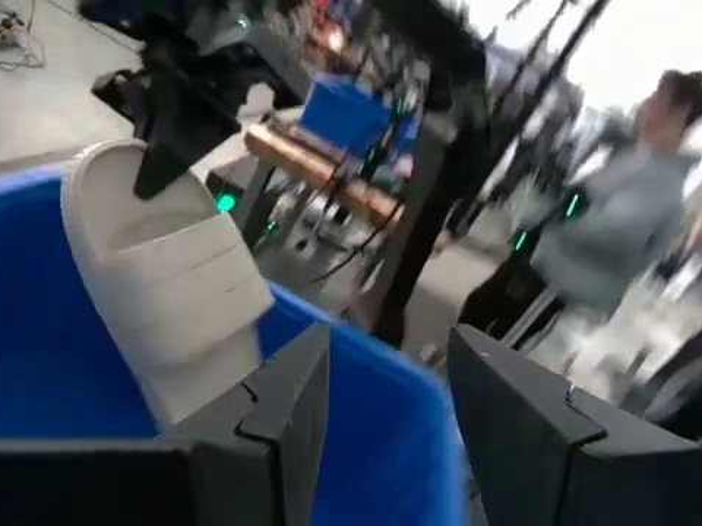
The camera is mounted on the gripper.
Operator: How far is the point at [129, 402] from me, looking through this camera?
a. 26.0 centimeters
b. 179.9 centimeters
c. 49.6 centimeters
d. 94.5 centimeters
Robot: c
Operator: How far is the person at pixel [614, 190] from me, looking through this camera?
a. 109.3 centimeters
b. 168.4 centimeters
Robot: b
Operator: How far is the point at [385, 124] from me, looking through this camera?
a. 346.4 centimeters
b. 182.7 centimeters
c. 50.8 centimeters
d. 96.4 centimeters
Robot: b
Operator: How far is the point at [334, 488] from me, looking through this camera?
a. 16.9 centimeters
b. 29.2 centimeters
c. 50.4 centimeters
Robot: c
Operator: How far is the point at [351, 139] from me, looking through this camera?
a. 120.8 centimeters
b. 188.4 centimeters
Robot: b
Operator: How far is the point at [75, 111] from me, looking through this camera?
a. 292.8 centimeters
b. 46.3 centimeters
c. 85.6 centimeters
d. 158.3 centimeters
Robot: a
